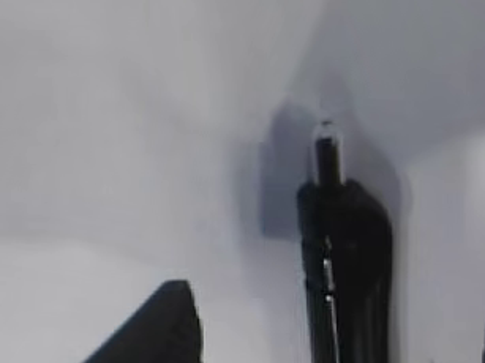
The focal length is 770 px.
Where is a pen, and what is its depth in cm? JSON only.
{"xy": [346, 234], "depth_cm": 13.0}
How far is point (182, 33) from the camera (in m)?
0.129
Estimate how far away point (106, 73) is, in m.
0.132
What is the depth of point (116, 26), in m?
0.129
